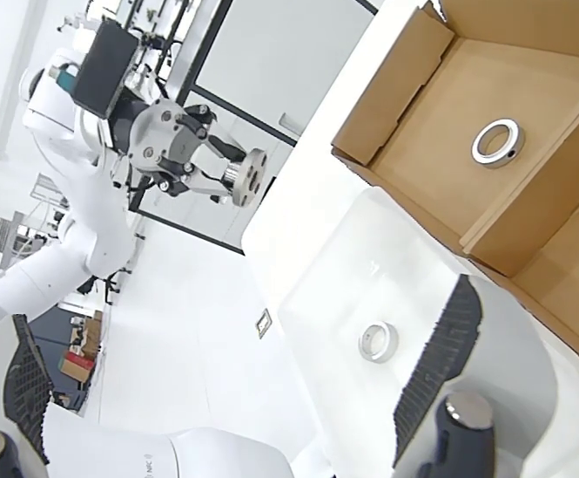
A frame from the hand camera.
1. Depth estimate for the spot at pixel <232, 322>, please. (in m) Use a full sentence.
Seen from the camera, the spot at pixel <232, 322> lies at a depth of 2.495 m.
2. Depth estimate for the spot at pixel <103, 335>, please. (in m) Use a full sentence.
The camera is separated from the spot at pixel <103, 335> by 5.107 m.
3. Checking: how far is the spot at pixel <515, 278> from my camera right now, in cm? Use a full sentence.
The distance between the lens and the spot at pixel <515, 278> is 39.6 cm.
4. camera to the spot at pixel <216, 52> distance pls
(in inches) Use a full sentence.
In this image, the depth of the spot at pixel <216, 52> is roughly 39.1 in.
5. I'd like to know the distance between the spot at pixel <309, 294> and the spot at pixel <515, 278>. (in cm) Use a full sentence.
In the real scene, the spot at pixel <309, 294> and the spot at pixel <515, 278> are separated by 24.5 cm, point to point.
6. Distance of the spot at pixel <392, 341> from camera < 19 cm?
no
